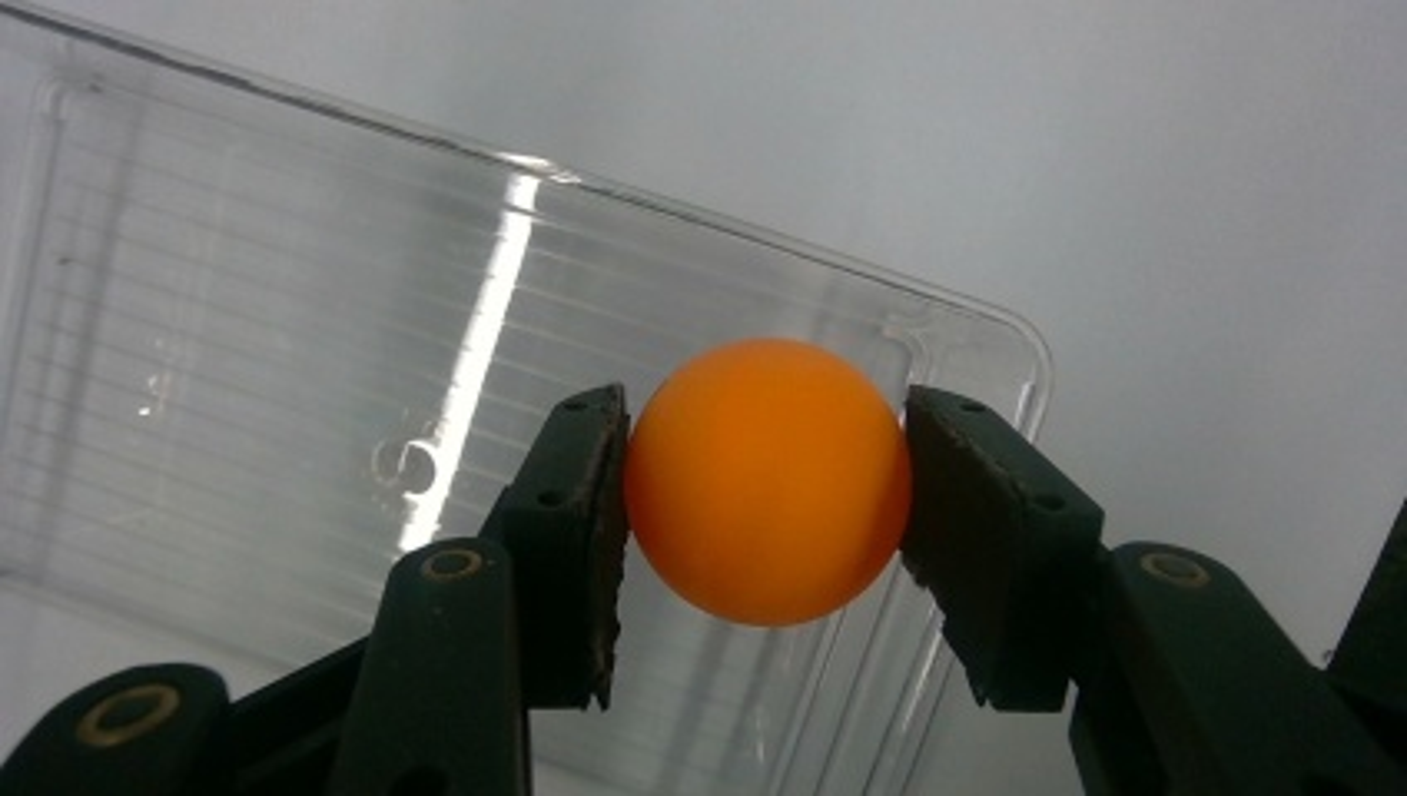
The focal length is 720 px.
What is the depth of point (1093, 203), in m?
0.183
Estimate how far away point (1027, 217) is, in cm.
18.5
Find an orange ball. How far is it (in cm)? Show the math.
Location: (768, 452)
Edges: (766, 339), (766, 625)
Apparent size = 625 - 339 = 286 px
Physical size ≈ 3.3 cm
Depth = focal length × physical size / apparent size = 720 × 3.3 / 286 = 8.3 cm
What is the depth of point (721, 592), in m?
0.079
